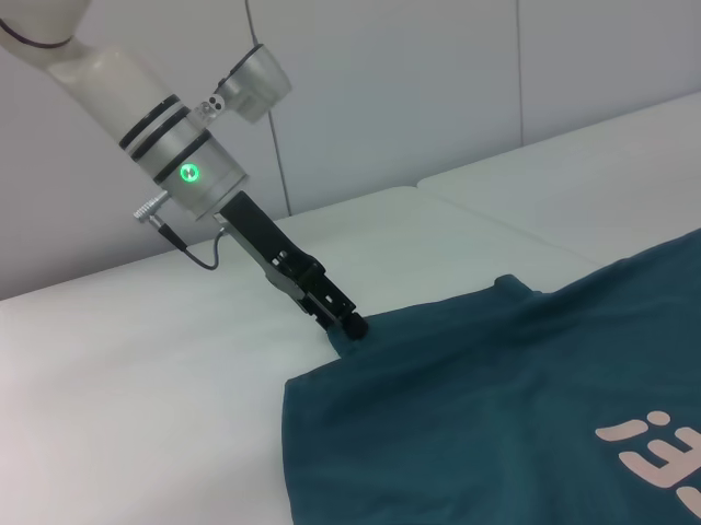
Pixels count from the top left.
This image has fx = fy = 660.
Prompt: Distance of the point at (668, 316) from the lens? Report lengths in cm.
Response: 53.8

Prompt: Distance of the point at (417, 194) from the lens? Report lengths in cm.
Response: 91.1

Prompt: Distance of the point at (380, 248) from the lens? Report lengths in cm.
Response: 76.0

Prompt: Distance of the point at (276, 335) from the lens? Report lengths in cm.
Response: 61.4

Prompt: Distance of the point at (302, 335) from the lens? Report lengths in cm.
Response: 60.7

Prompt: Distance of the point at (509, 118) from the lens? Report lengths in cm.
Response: 101.2

